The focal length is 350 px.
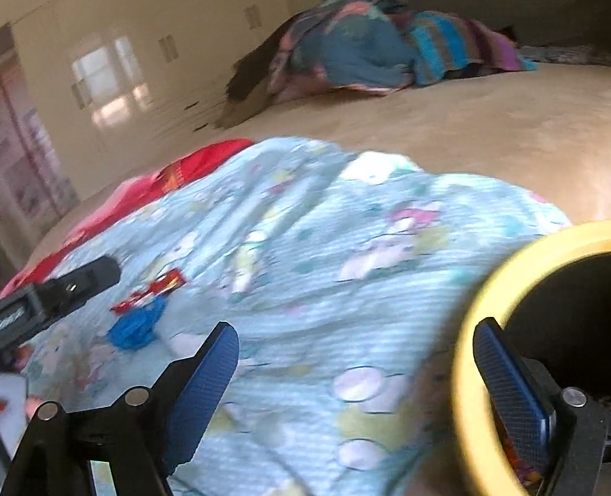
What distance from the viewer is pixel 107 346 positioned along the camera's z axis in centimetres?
35.2

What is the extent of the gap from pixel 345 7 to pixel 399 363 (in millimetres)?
1191

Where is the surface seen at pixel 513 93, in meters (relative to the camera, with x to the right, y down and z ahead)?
(0.483, -0.369, 0.648)

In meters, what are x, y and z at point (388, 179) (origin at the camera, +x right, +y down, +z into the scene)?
(0.106, -0.088, 0.427)

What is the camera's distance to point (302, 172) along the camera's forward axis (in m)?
0.54

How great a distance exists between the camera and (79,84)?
2079 mm

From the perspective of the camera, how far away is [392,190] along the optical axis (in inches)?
15.45

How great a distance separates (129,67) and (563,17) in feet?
9.41

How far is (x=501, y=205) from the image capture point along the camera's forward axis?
0.32 meters

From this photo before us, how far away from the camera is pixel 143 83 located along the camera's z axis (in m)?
2.36

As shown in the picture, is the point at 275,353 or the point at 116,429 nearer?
the point at 116,429

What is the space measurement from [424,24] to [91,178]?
2.61 metres

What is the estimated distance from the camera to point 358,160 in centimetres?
42.7

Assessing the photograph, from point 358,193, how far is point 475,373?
10.66 inches

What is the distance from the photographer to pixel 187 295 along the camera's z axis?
380mm

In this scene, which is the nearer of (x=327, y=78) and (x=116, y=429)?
(x=116, y=429)

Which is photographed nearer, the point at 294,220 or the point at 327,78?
the point at 294,220

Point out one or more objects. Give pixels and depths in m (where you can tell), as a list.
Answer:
- wrapper [150,295]
- scrap [139,326]: 0.320 m
- yellow bin [475,388]
